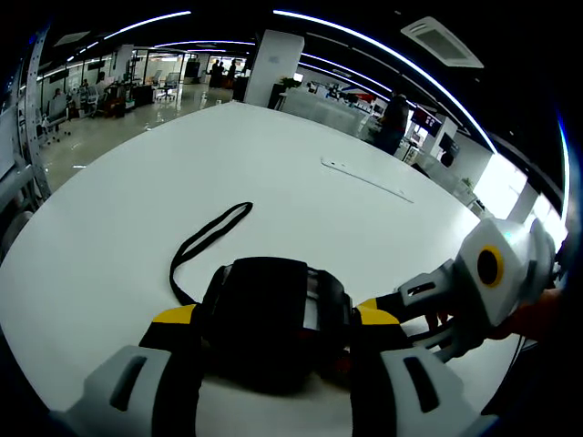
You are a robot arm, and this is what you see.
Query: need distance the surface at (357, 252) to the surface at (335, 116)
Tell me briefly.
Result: Best guess: 93.6 centimetres.
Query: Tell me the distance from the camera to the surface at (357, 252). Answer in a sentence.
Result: It's roughly 23.9 centimetres from the lens.
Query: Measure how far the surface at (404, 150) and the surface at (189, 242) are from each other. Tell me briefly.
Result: Best guess: 378.9 centimetres.
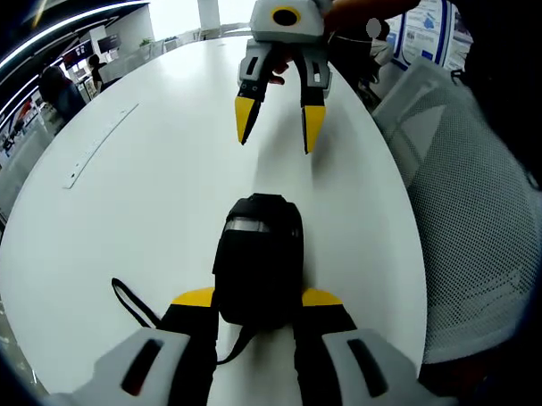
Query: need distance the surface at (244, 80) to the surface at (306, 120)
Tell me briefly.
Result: Best guess: 7.9 centimetres.
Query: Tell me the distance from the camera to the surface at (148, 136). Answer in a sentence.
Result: It's roughly 27.0 centimetres from the lens.
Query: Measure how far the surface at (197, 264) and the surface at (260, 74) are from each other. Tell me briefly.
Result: Best guess: 20.0 centimetres.
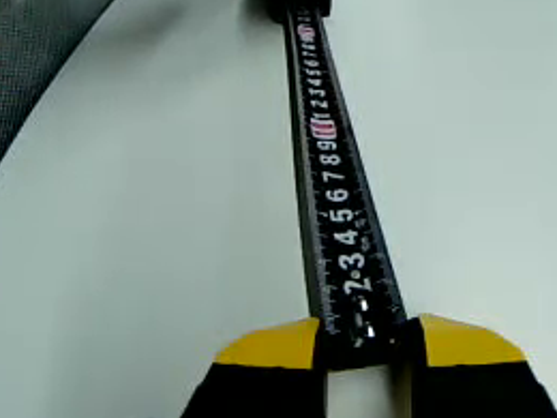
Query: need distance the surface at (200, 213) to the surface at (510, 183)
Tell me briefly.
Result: Best guess: 12.4 centimetres.
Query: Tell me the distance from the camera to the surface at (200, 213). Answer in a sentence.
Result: It's roughly 18.4 centimetres from the lens.
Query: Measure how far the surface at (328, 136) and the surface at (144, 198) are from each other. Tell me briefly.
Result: Best guess: 8.6 centimetres.
